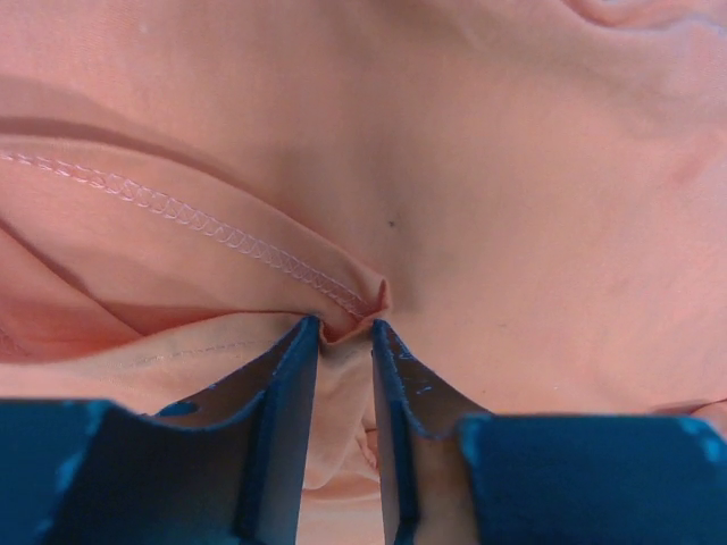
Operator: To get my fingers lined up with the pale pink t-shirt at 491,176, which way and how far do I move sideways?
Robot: Right by 5 cm
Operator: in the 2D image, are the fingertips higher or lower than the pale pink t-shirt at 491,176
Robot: Lower
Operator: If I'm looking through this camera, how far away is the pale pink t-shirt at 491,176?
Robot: 15 cm
